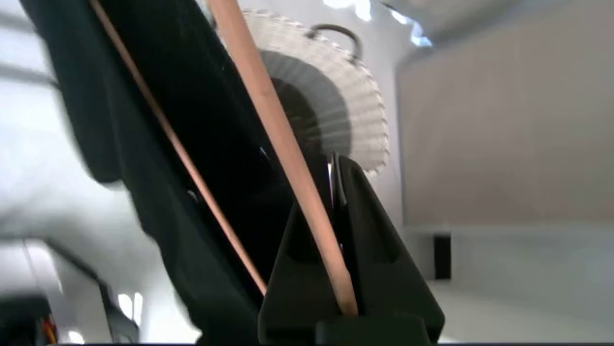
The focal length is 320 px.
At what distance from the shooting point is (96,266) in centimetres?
86.7

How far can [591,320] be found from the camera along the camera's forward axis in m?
1.038

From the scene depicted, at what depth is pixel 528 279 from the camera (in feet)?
3.877

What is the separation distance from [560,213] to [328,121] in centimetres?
79.3

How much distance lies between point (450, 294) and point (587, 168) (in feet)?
2.348

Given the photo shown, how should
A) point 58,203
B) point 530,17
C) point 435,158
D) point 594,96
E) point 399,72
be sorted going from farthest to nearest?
point 399,72, point 435,158, point 530,17, point 594,96, point 58,203

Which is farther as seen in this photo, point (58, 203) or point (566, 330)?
point (566, 330)

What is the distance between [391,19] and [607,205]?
119.3 cm

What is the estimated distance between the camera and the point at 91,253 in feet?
2.848

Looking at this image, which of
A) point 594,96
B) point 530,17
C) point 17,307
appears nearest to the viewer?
point 17,307

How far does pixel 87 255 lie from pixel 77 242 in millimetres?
45

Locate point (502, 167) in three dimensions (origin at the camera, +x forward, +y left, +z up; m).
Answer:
(1.137, -0.709, 0.019)

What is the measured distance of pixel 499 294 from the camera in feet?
4.140

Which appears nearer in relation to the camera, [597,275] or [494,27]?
[597,275]

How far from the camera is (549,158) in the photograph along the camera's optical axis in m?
1.027

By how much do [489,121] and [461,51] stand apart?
0.331m

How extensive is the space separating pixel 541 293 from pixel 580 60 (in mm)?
808

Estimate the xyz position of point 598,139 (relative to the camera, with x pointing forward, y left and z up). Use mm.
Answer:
(936, -873, 100)

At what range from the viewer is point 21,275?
599 mm

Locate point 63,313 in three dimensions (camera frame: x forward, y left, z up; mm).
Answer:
(623, 494, -285)

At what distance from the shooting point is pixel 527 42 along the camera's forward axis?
1111 millimetres

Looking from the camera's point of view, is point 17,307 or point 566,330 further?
point 566,330

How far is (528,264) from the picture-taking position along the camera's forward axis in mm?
1180
